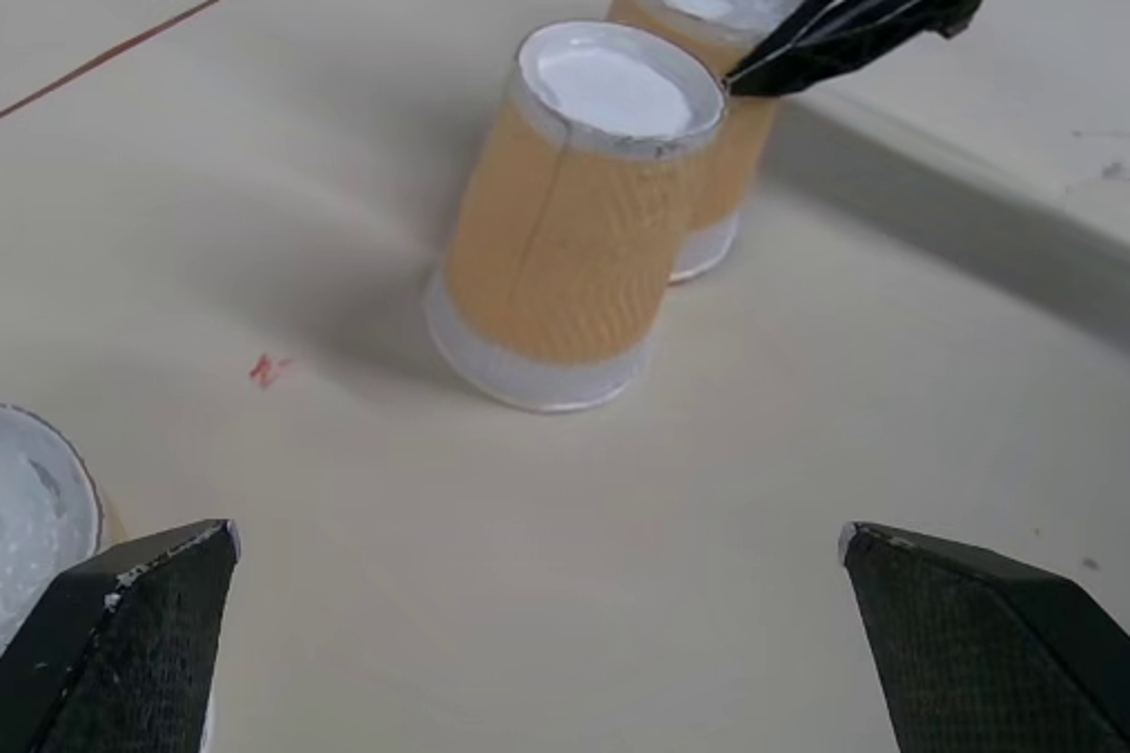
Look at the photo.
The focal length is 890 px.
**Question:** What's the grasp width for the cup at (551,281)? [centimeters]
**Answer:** Approximately 5.9 cm

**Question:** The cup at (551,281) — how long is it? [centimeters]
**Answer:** Approximately 10.6 cm

